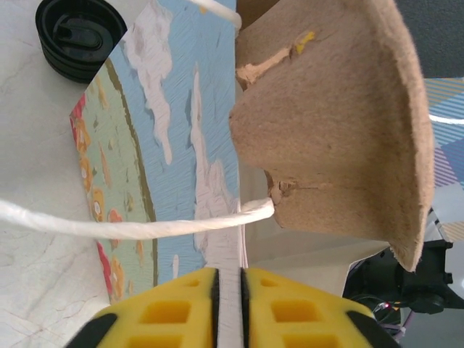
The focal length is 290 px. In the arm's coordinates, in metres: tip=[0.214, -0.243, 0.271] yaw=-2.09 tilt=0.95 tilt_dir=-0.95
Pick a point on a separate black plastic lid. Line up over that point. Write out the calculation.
Separate black plastic lid: pixel (80, 35)
Where the gripper would land: (118, 286)
Offset right in the picture ≈ -0.073 m
Offset up in the picture ≈ 0.263 m
Picture right, in the arm's axes = (cos(yaw), sin(yaw)) = (cos(-2.09), sin(-2.09)) = (-0.496, -0.868)
Picture up, in the arm's axes = (-sin(yaw), cos(yaw)) = (0.868, -0.496)
Move = offset right × picture right + offset up × picture up = -0.073 × (-0.496, -0.868) + 0.263 × (0.868, -0.496) = (0.264, -0.067) m
Target = tip + move = (0.214, -0.243) + (0.264, -0.067) = (0.478, -0.310) m
Length of the move = √(0.264² + (-0.067)²) = 0.272 m
Already lined up (within 0.02 m)? 0.272 ≥ 0.02, so no
